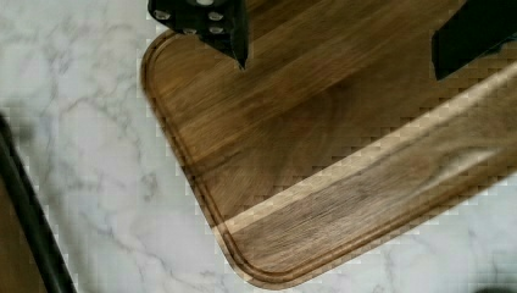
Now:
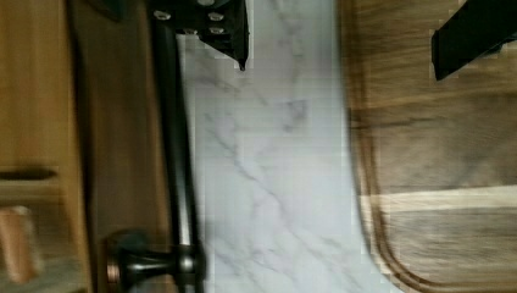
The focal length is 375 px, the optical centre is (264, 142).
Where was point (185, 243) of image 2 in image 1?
out of view
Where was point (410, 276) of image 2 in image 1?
[265, 274]
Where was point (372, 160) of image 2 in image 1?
[211, 198]
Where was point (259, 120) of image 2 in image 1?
[123, 201]
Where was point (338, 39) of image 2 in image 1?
[160, 119]
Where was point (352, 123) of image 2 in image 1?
[188, 176]
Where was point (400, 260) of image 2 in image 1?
[255, 265]
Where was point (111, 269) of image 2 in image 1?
out of view
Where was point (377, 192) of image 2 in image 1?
[222, 220]
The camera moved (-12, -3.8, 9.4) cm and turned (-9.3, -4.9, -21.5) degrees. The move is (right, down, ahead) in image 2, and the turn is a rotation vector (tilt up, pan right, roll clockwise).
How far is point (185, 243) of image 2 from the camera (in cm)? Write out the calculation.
Same point in image 1: out of view, so can't triangulate
Depth ≈ 27.3 cm
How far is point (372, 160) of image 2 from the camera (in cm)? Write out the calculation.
Same point in image 1: (211, 198)
Lens distortion: small
Corrected for the turn = (211, 198) rotated by (9.3, 4.9, 21.5) degrees = (238, 121)
Parallax in x = 238 - 372 = -134 px
Pixels from centre = 238 - 264 = -26 px
Depth = (focal length · move right - pixels from centre · move ahead) / parallax = (375 · (-12) - (-26) · 9.4) / (-134) = (-4500 - (-244.4)) / (-134) = -4255.6 / (-134) = 31.8 cm
